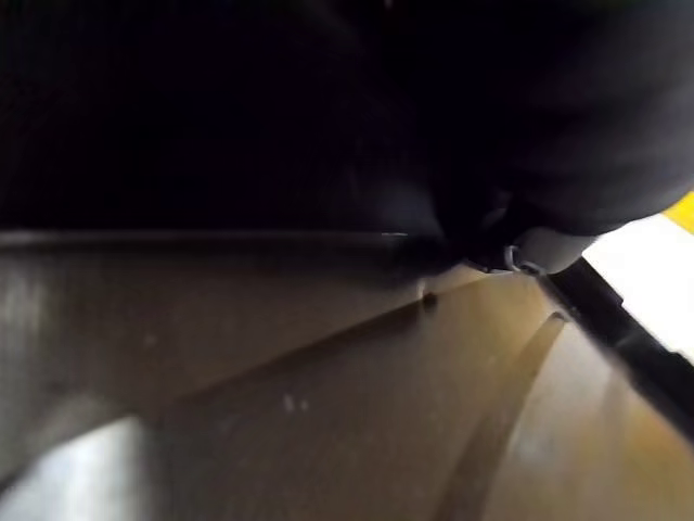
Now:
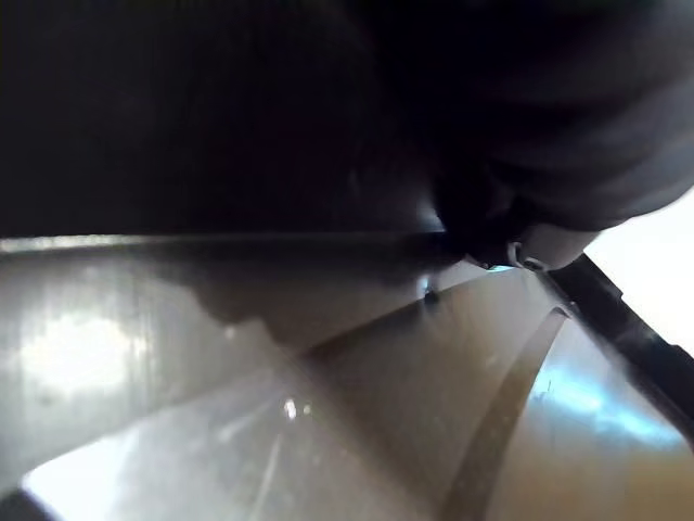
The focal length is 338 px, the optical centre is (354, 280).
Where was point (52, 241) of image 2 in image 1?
out of view
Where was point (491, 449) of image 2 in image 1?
on the gripper
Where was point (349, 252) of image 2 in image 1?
on the gripper
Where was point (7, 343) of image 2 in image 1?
out of view
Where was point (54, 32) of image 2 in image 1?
out of view
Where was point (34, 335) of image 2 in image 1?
out of view
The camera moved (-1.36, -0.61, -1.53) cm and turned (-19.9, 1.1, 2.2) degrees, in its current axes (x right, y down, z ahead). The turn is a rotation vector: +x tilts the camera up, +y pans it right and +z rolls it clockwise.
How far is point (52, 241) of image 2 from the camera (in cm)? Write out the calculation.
Same point in image 1: out of view, so can't triangulate
Estimated depth ≈ 4.7 cm
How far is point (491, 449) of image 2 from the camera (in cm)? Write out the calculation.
Same point in image 1: it moves with the camera, so can't triangulate
Estimated depth ≈ 8.9 cm
